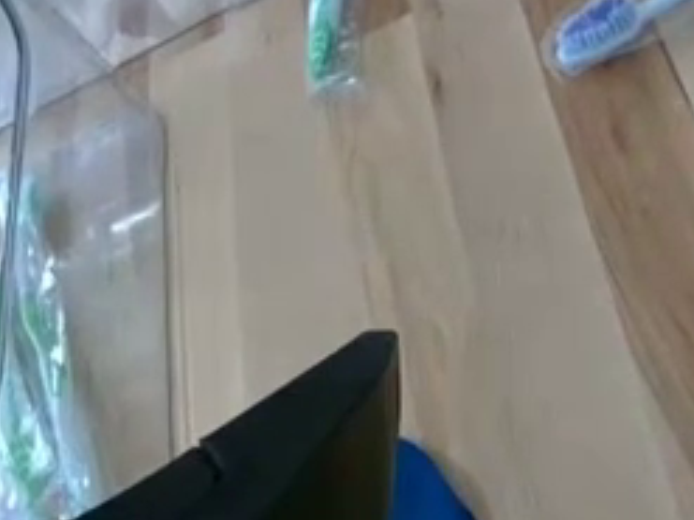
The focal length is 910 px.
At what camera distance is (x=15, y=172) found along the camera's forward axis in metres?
0.435

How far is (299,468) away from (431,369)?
0.732ft

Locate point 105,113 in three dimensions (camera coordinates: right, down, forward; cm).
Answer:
(-10.9, -6.8, 44.4)

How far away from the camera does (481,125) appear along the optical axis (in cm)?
32.3

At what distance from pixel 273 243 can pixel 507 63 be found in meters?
0.111

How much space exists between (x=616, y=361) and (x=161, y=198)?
21.6 centimetres

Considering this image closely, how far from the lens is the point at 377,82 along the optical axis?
0.361m

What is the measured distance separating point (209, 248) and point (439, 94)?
0.109 meters

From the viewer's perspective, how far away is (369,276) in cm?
32.3

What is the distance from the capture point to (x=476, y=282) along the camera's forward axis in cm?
29.7

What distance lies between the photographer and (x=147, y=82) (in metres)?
0.440

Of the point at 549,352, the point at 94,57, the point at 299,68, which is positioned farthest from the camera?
the point at 94,57

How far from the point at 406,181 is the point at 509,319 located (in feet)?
0.239

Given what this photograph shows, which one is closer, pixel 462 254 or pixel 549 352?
pixel 549 352

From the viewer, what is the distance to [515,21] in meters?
0.336

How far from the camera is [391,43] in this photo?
366 mm

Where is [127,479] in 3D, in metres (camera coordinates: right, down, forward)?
(-0.075, 0.076, 0.337)

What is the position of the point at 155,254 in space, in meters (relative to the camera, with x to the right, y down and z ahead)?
(-0.075, -0.003, 0.385)

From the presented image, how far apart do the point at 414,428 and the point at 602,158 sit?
0.106 meters

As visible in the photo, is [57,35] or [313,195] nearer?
[313,195]

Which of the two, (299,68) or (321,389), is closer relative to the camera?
(321,389)

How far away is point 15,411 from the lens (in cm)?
36.2

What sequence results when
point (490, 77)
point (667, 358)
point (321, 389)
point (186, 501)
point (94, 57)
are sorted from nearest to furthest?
point (186, 501), point (321, 389), point (667, 358), point (490, 77), point (94, 57)
